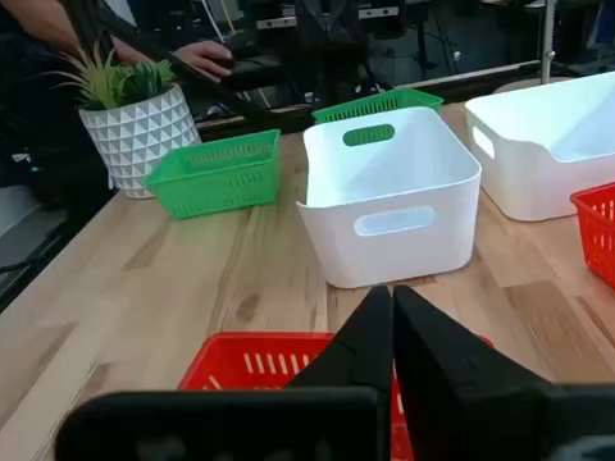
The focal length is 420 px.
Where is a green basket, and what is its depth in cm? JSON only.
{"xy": [215, 177], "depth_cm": 44.9}
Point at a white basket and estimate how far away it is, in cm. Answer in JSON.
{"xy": [566, 136], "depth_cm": 46.8}
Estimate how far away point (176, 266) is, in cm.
40.8
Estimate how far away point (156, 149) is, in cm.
54.2
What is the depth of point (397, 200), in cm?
28.8
